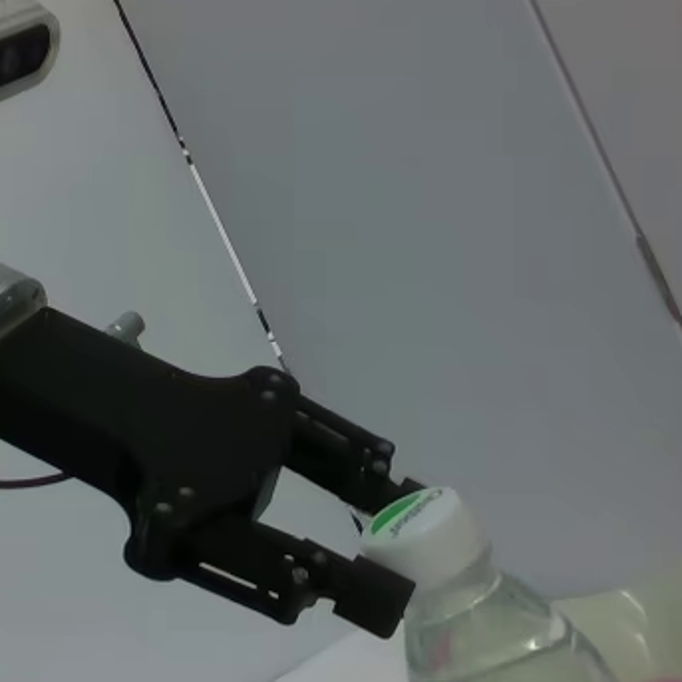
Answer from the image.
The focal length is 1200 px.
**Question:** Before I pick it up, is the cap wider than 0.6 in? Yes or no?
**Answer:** yes

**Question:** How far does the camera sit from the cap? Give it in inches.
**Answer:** 14.7

